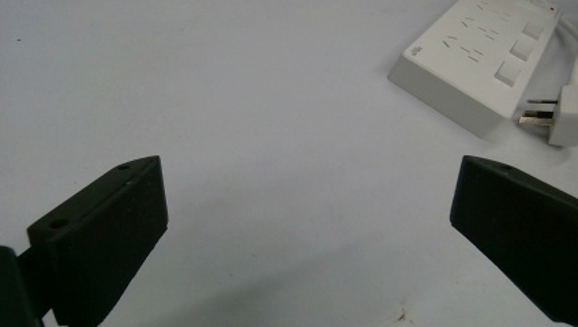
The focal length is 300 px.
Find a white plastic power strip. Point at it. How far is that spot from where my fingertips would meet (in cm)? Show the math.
Where the fingertips would meet: at (315, 180), depth ~ 11.2 cm
White plastic power strip: at (464, 68), depth ~ 21.3 cm
Ahead = object depth - fingertip depth = 21.3 - 11.2 = 10.1 cm
Right of the fingertips ~ 11.7 cm
Down from the fingertips ~ -7.5 cm
Distance = sqrt(ahead**2 + right**2 + down**2) = sqrt(10.1**2 + 11.7**2 + (-7.5)**2) = 17.2 cm
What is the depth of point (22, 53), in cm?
18.1
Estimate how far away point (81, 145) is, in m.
0.155
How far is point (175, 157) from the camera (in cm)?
16.0
